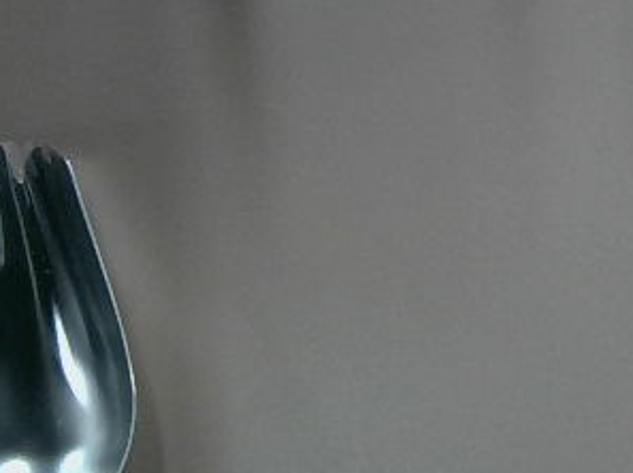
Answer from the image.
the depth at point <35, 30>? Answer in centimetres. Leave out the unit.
38.4
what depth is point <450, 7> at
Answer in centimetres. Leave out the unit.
37.9
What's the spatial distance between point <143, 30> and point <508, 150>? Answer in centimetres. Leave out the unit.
15.0
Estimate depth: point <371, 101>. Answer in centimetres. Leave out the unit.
38.2
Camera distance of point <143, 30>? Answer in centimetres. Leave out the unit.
38.3
